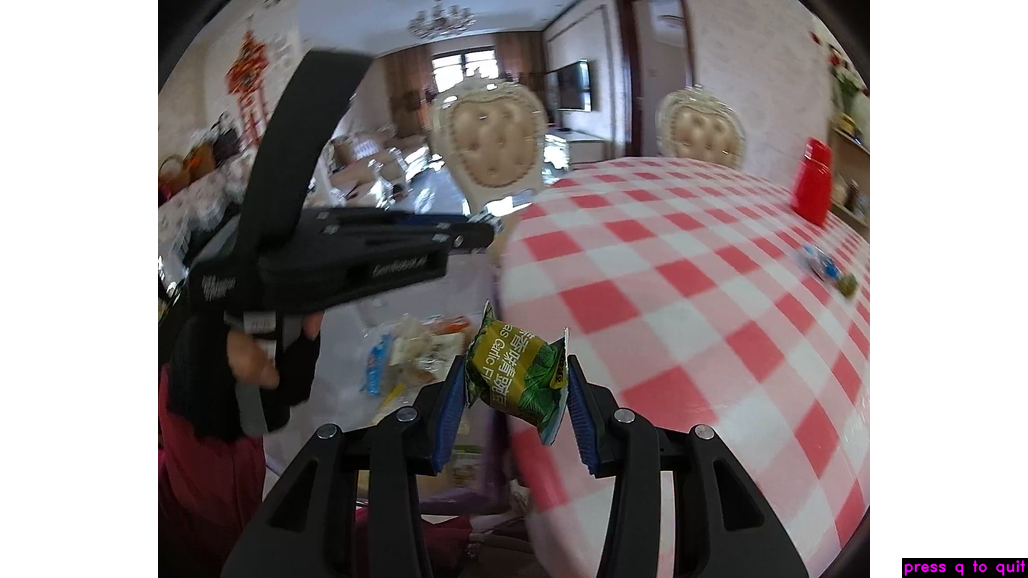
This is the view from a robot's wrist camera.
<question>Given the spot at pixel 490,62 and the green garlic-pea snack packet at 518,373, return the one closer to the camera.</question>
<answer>The green garlic-pea snack packet at 518,373.</answer>
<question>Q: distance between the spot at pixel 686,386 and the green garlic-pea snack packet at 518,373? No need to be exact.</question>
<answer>0.14 m.</answer>
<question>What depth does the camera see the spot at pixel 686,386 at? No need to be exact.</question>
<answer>0.16 m.</answer>
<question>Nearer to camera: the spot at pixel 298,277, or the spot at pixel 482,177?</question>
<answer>The spot at pixel 298,277.</answer>
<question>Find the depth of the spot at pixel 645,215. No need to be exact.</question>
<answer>0.37 m.</answer>
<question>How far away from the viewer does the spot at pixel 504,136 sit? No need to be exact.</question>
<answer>0.98 m.</answer>
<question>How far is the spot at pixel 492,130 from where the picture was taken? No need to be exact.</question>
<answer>0.95 m.</answer>
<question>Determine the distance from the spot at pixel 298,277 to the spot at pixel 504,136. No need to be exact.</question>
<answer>1.12 m.</answer>
